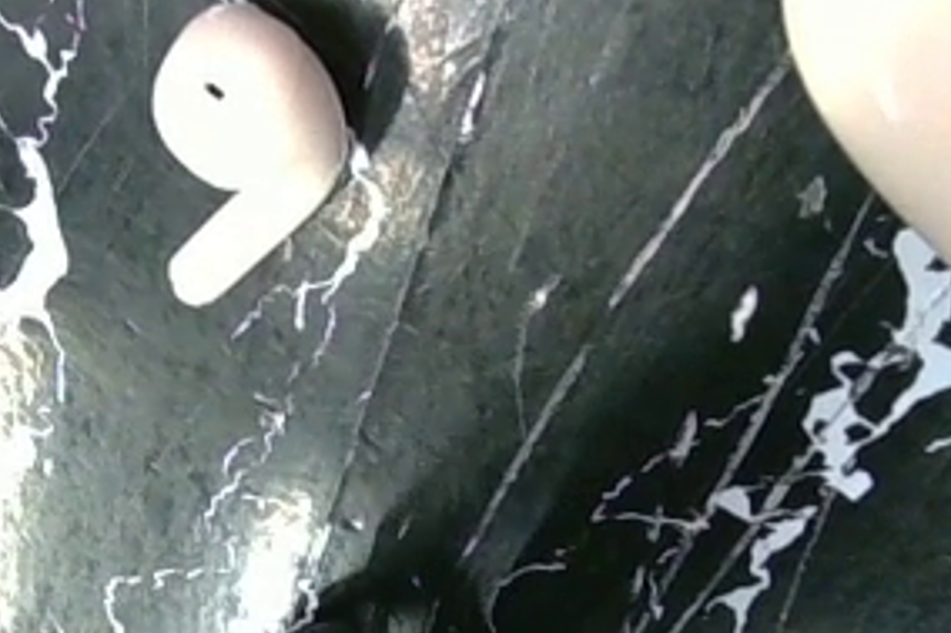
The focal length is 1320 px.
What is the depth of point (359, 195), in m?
0.126
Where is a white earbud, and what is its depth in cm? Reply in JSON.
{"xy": [246, 105], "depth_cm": 11.2}
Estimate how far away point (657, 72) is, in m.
0.108
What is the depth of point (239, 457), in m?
0.150
